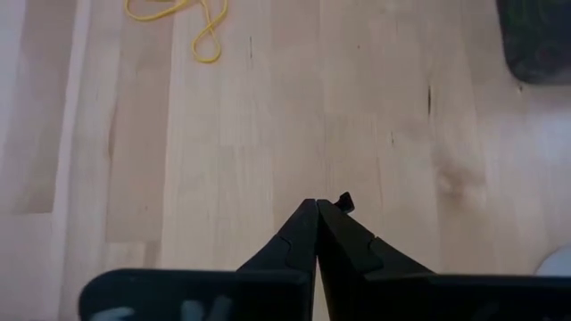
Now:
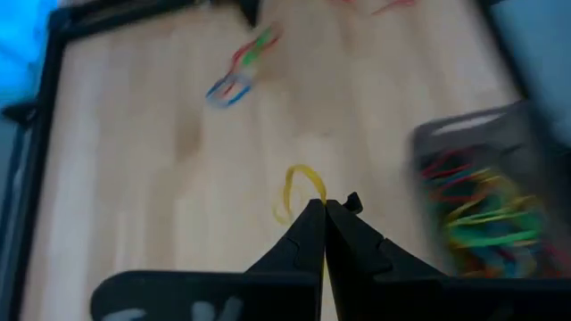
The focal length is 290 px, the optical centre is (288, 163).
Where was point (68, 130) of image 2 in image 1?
out of view
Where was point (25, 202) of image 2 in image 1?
out of view
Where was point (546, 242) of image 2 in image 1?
out of view
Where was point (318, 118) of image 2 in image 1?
out of view
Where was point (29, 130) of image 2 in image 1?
out of view
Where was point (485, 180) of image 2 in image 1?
out of view
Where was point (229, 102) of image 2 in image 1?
out of view
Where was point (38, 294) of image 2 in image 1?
out of view
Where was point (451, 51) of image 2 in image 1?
out of view
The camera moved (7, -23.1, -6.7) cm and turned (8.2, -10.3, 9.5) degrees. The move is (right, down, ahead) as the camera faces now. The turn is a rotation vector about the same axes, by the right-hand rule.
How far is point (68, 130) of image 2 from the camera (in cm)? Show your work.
In image 1: out of view, so can't triangulate
Estimated depth ≈ 49.4 cm
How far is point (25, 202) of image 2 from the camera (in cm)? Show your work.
In image 1: out of view, so can't triangulate
Estimated depth ≈ 44.8 cm
